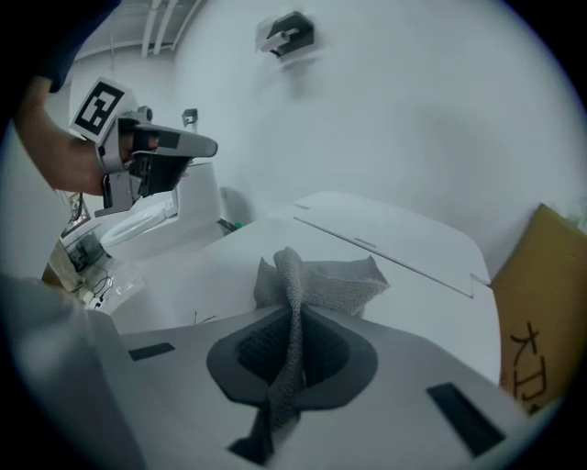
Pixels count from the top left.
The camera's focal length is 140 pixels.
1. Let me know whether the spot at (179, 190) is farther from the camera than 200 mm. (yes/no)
Yes
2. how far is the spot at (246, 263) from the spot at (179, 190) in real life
Approximately 640 mm.
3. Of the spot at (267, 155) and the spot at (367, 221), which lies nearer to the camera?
That's the spot at (367, 221).
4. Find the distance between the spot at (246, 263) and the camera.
Estimated at 169 mm.
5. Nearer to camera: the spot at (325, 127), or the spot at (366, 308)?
The spot at (366, 308) sits closer.
